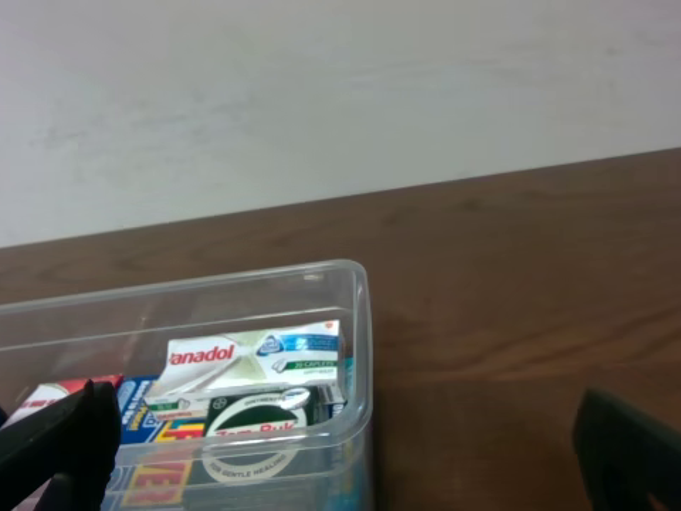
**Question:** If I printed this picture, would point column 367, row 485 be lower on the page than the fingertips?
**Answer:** Yes

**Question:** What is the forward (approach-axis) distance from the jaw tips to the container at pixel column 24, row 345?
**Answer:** 20.8 cm

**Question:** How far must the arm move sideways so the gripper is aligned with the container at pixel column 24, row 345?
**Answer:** Left 24.2 cm

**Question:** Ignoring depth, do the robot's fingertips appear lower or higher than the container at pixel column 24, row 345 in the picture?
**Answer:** Lower

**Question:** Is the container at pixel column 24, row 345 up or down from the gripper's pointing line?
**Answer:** Down

